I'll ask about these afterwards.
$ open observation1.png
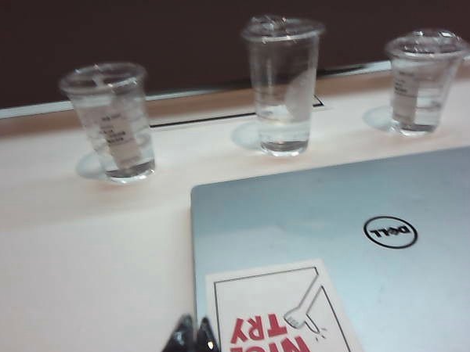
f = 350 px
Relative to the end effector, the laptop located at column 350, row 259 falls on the right.
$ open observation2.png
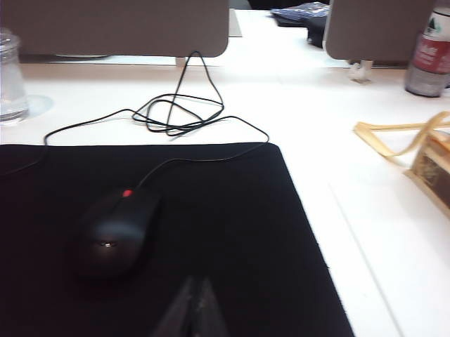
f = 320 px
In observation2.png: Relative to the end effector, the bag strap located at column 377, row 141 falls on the right.
